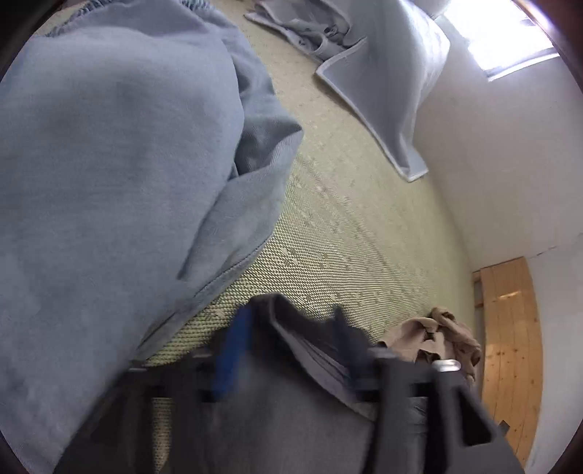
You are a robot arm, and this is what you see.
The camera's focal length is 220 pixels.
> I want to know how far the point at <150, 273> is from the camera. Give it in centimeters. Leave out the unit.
6.4
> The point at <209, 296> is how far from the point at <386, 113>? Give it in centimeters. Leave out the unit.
57.6
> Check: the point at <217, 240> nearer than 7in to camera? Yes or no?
Yes
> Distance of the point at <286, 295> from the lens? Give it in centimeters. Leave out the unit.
16.7
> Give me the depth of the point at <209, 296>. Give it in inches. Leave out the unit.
4.7
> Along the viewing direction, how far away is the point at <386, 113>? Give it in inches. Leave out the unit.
17.5
